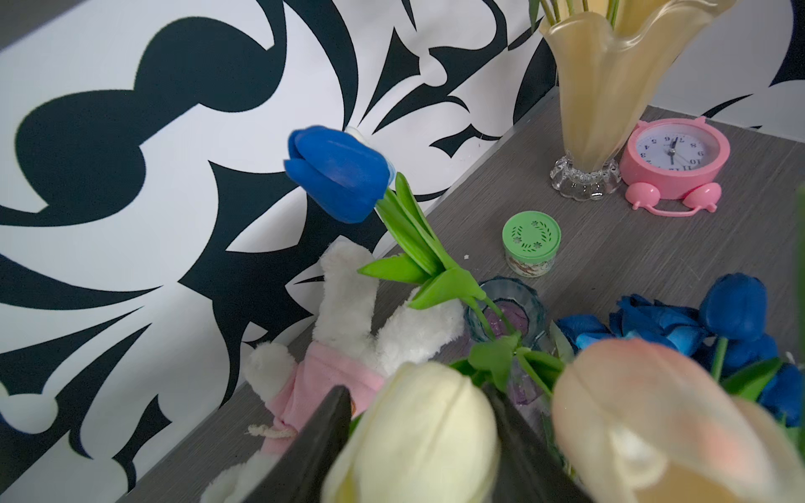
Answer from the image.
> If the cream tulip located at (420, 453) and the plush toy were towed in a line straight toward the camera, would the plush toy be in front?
No.
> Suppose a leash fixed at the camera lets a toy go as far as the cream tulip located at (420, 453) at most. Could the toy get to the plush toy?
No.
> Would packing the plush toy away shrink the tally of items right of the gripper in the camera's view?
No.
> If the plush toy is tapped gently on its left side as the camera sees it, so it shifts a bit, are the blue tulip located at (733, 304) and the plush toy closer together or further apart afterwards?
Closer together.
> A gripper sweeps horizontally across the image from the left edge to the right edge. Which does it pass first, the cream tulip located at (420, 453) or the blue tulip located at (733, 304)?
The cream tulip.
